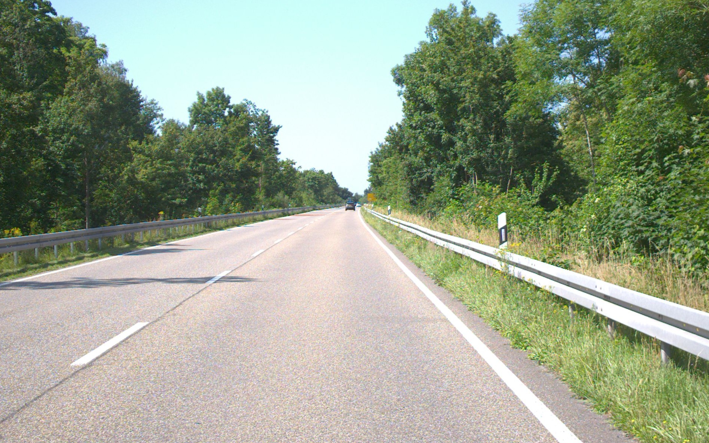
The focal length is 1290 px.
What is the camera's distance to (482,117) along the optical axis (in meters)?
56.3

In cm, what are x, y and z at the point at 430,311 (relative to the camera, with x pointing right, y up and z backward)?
(105, -124, -1779)

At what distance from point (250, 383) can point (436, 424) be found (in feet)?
8.12

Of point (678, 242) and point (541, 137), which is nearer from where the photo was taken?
point (678, 242)

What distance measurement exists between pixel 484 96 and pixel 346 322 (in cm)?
4005

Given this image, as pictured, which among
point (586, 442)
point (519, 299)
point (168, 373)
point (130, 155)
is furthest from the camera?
point (130, 155)

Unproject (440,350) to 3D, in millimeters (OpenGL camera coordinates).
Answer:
(890, -1323, -13320)

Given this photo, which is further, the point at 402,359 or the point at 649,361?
the point at 402,359

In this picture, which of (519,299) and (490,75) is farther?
(490,75)

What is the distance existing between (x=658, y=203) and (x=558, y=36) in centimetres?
1241

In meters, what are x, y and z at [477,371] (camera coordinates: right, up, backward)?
(1.11, -1.34, -11.61)

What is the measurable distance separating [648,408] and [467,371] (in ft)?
11.3

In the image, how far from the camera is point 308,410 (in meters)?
9.40

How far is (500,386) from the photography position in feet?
35.0

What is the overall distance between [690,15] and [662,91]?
88.4 inches

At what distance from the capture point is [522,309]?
15.1 m

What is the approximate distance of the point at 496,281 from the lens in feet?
64.3

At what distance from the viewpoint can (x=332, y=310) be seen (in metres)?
18.0

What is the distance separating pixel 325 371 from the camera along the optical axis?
1160 centimetres

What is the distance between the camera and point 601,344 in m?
11.1

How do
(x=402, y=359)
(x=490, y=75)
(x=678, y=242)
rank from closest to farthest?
1. (x=402, y=359)
2. (x=678, y=242)
3. (x=490, y=75)

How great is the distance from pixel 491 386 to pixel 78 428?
3515 millimetres

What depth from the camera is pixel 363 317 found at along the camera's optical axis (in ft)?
55.6
